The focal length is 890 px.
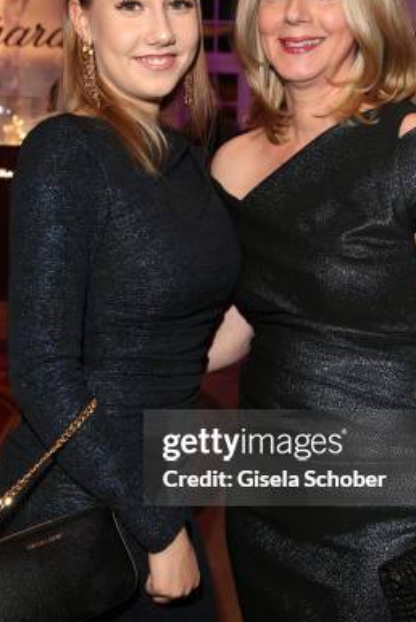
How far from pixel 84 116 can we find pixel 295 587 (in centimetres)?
90

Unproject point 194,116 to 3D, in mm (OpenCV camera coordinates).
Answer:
(-27, -389, 1779)

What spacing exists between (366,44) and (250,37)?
336mm

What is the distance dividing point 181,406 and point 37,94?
7.35 metres

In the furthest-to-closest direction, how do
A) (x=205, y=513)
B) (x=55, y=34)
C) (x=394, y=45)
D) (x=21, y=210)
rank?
(x=55, y=34), (x=205, y=513), (x=394, y=45), (x=21, y=210)

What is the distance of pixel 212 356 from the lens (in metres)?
1.79

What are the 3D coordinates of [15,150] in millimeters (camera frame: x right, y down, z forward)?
(-1694, -1411, 7835)

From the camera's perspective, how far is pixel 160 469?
1447mm

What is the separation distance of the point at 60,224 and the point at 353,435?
623mm

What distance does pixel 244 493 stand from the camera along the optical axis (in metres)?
1.68

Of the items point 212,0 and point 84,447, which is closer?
point 84,447

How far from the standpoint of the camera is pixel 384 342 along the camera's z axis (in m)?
1.50

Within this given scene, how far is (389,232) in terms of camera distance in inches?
57.2

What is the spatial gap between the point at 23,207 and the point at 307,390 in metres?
0.58

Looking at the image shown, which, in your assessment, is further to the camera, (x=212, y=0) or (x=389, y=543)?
(x=212, y=0)

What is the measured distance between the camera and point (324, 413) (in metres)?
1.54

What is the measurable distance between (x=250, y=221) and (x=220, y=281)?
167 millimetres

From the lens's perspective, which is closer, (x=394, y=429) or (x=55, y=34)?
(x=394, y=429)

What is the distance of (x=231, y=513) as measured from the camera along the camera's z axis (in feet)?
5.72

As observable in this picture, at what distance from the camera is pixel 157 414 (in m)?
1.47

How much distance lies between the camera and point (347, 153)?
1.51 m

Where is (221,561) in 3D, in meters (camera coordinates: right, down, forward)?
(0.05, 0.95, 3.41)

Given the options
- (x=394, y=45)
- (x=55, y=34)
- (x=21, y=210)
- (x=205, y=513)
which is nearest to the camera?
(x=21, y=210)
